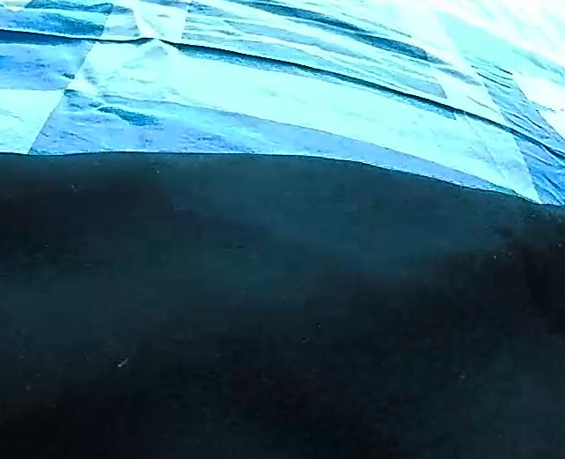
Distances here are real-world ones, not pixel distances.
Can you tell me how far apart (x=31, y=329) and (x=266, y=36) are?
0.23 m

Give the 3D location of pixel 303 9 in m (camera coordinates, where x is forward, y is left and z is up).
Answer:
(0.329, -0.019, 0.141)

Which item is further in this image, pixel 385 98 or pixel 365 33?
pixel 365 33

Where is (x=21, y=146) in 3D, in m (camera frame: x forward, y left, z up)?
(0.174, 0.089, 0.032)

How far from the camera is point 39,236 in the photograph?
0.12 meters

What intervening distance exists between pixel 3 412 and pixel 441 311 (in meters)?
0.11

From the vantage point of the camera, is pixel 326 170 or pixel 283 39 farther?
pixel 283 39

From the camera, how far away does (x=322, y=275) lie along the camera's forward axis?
12.8 centimetres

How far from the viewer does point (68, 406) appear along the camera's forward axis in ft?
0.31

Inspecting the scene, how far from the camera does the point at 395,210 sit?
15.5 cm

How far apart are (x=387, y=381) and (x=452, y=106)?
209mm

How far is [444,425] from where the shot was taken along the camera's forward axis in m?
0.12

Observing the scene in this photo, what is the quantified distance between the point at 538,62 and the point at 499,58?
7.5 centimetres

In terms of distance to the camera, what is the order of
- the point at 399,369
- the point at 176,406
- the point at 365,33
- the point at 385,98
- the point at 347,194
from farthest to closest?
the point at 365,33
the point at 385,98
the point at 347,194
the point at 399,369
the point at 176,406

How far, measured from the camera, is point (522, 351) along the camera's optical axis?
0.15 meters

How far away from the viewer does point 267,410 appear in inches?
4.18

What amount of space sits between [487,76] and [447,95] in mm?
76

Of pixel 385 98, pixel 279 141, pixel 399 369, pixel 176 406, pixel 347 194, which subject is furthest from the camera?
pixel 385 98

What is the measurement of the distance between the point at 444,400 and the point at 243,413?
5.2cm

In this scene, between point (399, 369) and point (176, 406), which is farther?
point (399, 369)

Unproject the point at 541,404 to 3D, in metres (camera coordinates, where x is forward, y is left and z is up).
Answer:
(0.139, -0.077, -0.046)

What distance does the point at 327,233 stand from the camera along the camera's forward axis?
0.457 feet

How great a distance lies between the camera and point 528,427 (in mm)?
132
